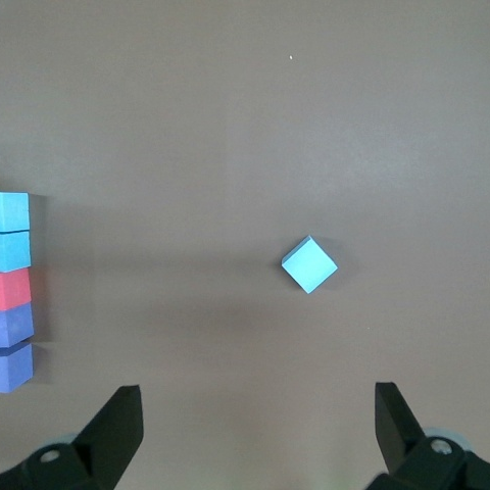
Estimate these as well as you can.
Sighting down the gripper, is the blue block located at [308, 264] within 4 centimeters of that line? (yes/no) No
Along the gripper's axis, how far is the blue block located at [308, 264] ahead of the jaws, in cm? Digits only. 42.8
